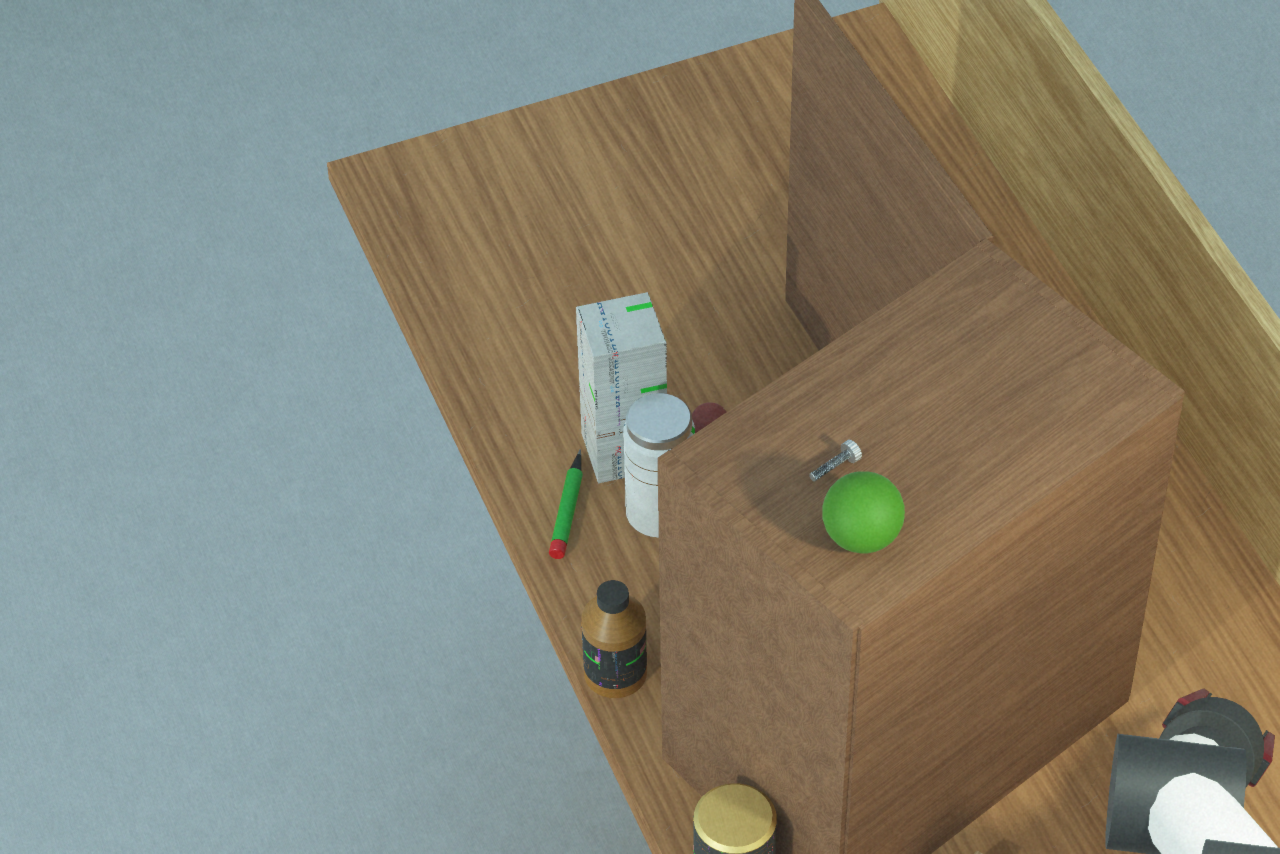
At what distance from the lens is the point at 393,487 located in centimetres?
414.3

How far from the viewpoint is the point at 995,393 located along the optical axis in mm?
2662

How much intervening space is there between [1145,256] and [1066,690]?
20.13 inches

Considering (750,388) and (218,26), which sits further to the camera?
(218,26)

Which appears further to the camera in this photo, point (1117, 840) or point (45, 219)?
point (45, 219)

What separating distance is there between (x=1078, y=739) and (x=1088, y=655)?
139 millimetres

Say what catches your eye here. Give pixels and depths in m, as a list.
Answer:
- ball [863,512]: 2.504 m
- box [616,373]: 3.056 m

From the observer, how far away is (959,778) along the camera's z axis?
2.823m

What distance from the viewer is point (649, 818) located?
2.914 metres

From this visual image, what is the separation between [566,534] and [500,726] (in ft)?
2.705

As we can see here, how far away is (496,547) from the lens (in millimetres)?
4075

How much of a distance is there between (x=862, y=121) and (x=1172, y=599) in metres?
0.566

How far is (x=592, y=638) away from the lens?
2.942m

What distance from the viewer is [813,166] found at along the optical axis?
3114 mm

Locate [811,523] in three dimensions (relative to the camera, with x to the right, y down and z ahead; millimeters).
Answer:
(141, 79, 2573)

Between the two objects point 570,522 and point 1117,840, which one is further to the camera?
point 570,522

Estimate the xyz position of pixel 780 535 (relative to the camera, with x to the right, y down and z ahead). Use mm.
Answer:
(115, 89, 2565)

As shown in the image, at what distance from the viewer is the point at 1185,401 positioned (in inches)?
124.50
